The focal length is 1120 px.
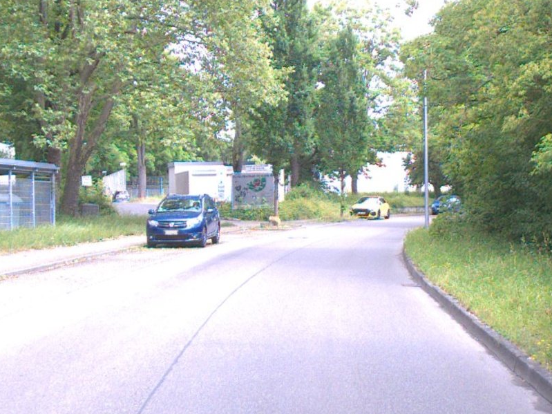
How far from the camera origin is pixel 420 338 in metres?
12.7

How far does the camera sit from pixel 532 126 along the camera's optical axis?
23.0 meters

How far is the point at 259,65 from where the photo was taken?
4302 cm

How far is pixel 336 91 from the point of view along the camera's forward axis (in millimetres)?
66037

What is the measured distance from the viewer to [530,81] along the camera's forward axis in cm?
2013

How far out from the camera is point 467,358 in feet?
36.4

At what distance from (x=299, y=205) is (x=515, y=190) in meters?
38.9

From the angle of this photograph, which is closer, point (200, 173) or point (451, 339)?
point (451, 339)

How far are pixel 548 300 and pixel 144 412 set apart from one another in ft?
21.1

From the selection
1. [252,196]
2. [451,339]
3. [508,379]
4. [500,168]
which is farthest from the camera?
[252,196]

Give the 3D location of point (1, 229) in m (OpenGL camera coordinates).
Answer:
(-7.92, -0.60, -32.48)

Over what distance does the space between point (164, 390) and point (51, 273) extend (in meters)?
14.4

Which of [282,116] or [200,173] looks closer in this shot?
[282,116]

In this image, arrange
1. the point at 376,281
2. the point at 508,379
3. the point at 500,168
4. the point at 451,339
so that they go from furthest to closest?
the point at 500,168
the point at 376,281
the point at 451,339
the point at 508,379

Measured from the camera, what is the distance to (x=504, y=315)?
41.6 ft

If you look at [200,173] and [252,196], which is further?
[200,173]

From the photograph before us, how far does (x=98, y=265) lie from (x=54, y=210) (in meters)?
15.7

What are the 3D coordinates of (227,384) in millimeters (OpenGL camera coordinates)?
(-405, -1414, -9368)

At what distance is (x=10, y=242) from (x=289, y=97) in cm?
2260

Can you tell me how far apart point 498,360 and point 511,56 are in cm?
1197

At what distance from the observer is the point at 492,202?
33614 mm

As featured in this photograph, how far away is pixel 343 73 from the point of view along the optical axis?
66.3m

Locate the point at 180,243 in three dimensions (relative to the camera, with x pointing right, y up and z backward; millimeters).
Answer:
(-2806, -1033, -33047)
